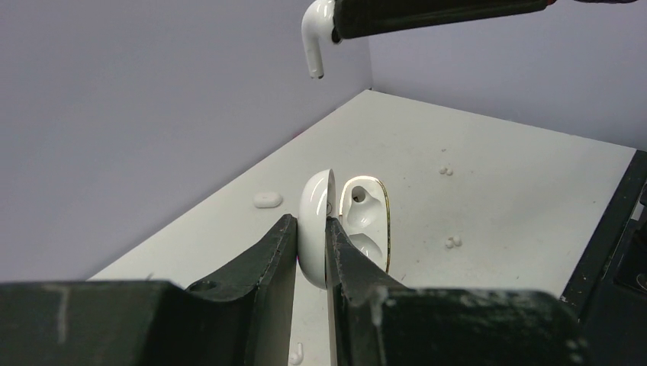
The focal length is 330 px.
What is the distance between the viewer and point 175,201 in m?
0.773

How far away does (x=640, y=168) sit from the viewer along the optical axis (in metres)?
0.617

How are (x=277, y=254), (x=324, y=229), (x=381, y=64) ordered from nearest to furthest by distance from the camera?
(x=277, y=254)
(x=324, y=229)
(x=381, y=64)

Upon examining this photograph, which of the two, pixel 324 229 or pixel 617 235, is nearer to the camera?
pixel 324 229

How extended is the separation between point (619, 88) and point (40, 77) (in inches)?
41.68

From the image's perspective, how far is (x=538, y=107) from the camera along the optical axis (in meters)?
0.783

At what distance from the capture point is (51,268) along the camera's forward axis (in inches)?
25.16

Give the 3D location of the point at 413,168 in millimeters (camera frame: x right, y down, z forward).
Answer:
(208, -41, 746)

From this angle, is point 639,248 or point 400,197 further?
point 400,197

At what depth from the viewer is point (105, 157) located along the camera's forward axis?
0.634 metres

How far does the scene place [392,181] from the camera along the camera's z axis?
730mm

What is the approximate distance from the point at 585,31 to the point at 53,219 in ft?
3.561

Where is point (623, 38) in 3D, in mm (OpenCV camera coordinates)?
(564, -278, 611)

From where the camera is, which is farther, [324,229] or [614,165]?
[614,165]

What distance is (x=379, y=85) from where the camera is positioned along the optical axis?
43.42 inches

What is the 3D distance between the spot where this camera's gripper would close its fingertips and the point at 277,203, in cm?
60.0

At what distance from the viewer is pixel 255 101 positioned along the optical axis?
0.824 meters

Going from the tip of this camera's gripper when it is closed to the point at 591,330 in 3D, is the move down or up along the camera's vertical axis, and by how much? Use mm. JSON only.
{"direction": "down", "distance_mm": 172}

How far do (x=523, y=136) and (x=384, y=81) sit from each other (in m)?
0.476

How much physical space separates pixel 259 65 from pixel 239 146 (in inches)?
8.10

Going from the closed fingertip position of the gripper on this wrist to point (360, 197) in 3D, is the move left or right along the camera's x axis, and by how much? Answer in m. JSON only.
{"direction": "right", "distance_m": 0.024}

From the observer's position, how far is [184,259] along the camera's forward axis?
674 mm

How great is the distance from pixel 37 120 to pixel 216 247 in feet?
1.226

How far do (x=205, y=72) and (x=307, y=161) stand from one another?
313mm

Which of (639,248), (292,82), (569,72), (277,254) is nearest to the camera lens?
(277,254)

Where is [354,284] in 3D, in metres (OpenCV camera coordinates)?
(0.008, 0.022, 0.076)

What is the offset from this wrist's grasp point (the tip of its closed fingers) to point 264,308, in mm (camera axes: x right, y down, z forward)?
(-7, 8, -83)
